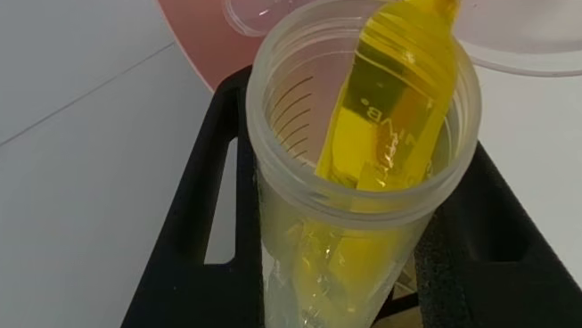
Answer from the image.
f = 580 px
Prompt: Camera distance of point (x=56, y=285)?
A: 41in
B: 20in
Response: B

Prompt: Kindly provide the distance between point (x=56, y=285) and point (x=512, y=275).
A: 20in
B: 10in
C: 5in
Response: A

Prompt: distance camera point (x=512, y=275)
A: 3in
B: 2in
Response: A

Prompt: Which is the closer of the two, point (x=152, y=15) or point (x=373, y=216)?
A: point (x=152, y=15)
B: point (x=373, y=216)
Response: B

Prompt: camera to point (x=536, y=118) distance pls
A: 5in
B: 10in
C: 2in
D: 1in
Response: B

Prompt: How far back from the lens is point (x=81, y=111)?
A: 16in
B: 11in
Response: A

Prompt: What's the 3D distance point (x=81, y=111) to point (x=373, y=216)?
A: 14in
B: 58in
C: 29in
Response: A

